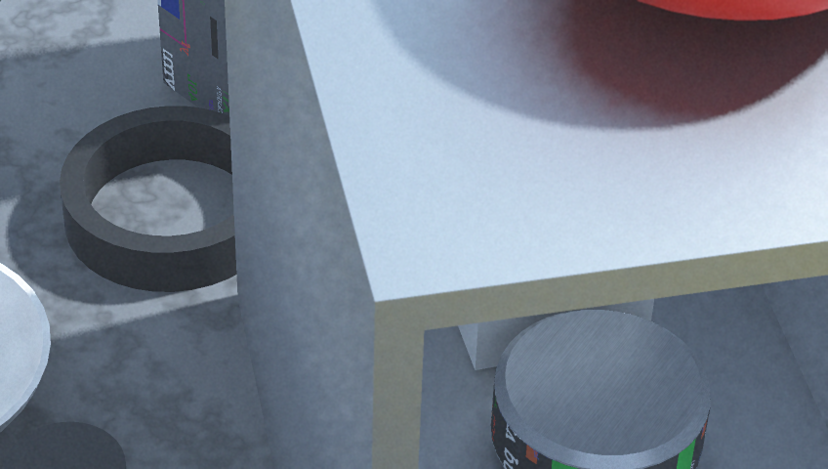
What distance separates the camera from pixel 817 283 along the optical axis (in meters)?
0.863

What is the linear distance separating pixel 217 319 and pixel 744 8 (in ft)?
1.289

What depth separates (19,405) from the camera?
84.8cm

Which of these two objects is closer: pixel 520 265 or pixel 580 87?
pixel 520 265

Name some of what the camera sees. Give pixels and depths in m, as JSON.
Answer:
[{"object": "can", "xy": [599, 396], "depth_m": 0.836}]

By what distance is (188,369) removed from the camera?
2.970ft

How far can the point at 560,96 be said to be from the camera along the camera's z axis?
59.8 centimetres

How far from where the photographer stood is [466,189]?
0.570 meters

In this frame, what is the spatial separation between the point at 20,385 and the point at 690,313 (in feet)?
0.929

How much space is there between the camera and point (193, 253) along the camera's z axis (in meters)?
0.924

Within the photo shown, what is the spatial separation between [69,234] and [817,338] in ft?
1.075

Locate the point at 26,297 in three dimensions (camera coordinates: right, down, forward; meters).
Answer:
(-0.161, 0.026, 0.893)

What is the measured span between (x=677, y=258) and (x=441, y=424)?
0.329 meters

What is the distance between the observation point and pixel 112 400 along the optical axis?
892 millimetres

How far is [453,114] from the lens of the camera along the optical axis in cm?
59.2

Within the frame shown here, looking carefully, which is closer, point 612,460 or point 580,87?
point 580,87

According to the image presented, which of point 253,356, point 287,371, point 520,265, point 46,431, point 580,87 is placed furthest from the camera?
point 253,356

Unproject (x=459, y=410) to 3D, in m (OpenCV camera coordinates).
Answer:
(0.018, 0.072, 0.875)
